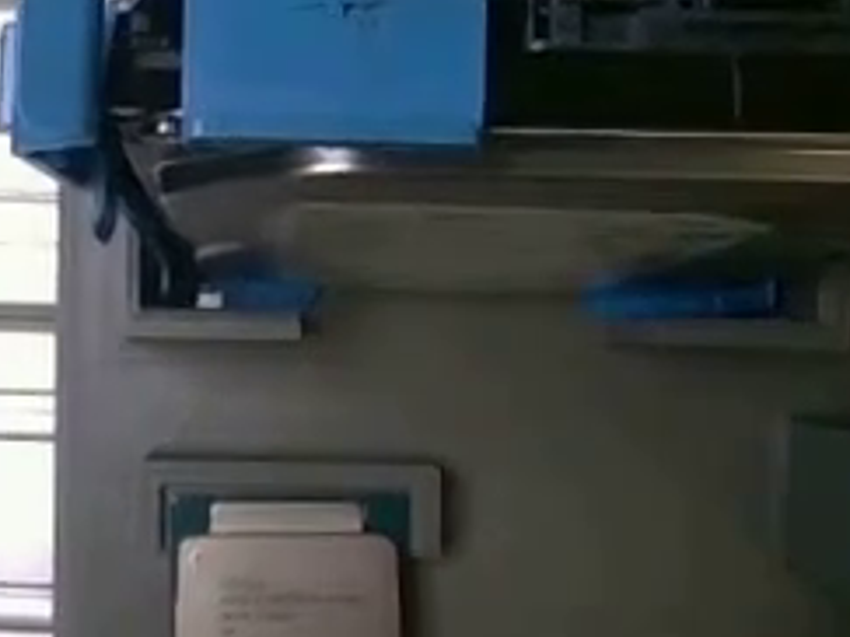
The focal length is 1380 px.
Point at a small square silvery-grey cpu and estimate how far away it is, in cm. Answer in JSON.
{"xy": [288, 617], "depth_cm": 26.1}
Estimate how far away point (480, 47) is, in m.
0.117
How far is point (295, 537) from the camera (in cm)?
26.2
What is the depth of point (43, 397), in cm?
28.1
